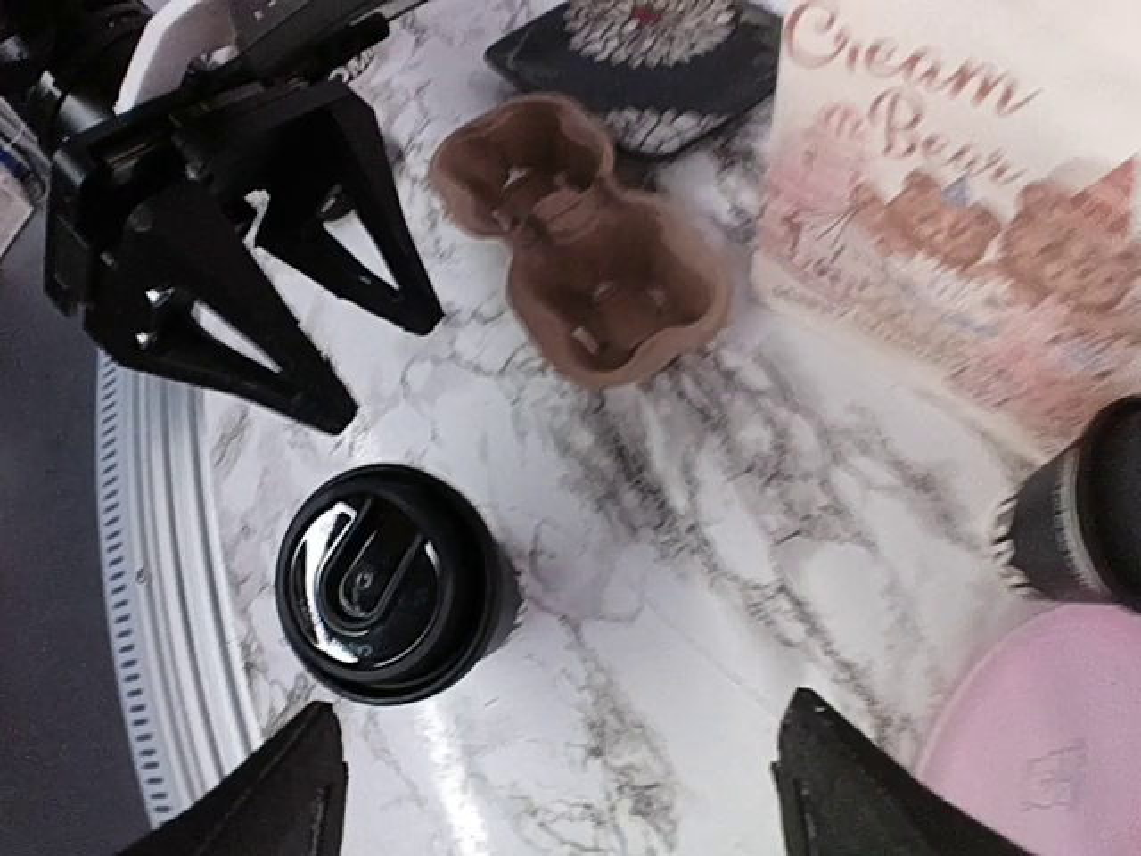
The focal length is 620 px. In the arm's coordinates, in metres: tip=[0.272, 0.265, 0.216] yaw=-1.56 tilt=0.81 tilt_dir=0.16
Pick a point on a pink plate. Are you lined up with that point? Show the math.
Pink plate: pixel (1031, 749)
Spot straight below the gripper: (623, 668)
Error right in the image ≈ 0.220 m
Error up in the image ≈ -0.071 m
Image right, in the arm's axes = (cos(yaw), sin(yaw)) = (cos(-1.56), sin(-1.56)) = (0.011, -1.000)
Image up, in the arm's axes = (-sin(yaw), cos(yaw)) = (1.000, 0.011)
Move = error right × image right + error up × image up = 0.220 × (0.011, -1.000) + (-0.071) × (1.000, 0.011) = (-0.069, -0.221) m
Goal = tip + move = (0.272, 0.265) + (-0.069, -0.221) = (0.203, 0.044) m
Length of the move = √((-0.069)² + (-0.221)²) = 0.232 m
Lined up (within 0.02 m)? 0.232 ≥ 0.02, so no
